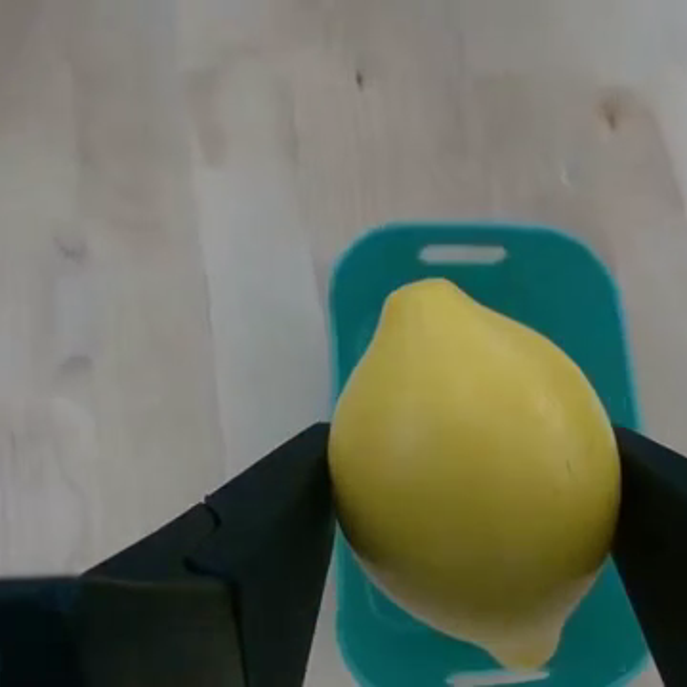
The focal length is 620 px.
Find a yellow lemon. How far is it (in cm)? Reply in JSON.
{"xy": [474, 458], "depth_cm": 7.6}
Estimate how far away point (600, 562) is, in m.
0.087
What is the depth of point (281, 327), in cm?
26.1
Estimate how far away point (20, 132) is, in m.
0.268
